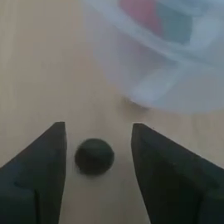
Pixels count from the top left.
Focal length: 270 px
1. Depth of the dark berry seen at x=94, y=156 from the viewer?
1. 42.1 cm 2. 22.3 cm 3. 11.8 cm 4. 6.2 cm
3.
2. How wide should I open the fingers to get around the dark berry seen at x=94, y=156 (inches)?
0.7 in
